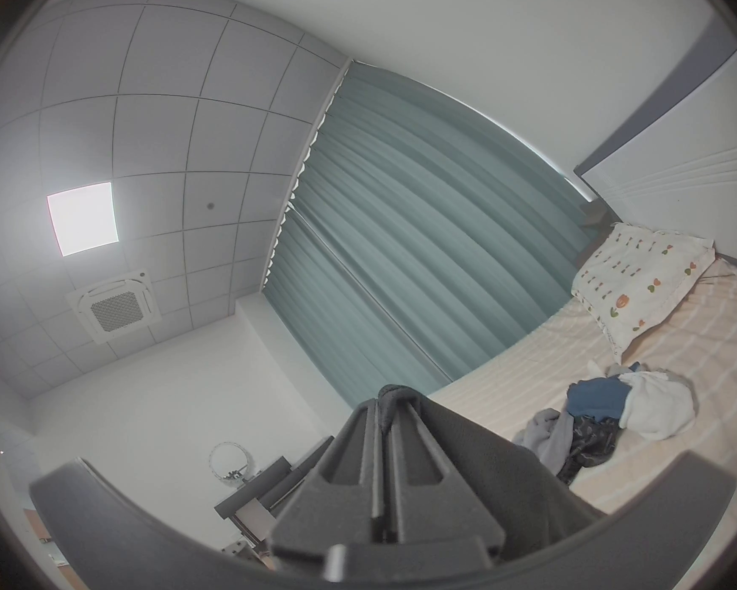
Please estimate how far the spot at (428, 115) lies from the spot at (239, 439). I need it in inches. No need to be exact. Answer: 153
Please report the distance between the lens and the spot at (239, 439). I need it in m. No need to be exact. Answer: 2.26
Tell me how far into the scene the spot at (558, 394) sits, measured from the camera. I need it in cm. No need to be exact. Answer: 53
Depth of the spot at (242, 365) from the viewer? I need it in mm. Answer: 2893
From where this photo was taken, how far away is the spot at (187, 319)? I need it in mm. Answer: 2585
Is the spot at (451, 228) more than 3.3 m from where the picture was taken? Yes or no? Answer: No.
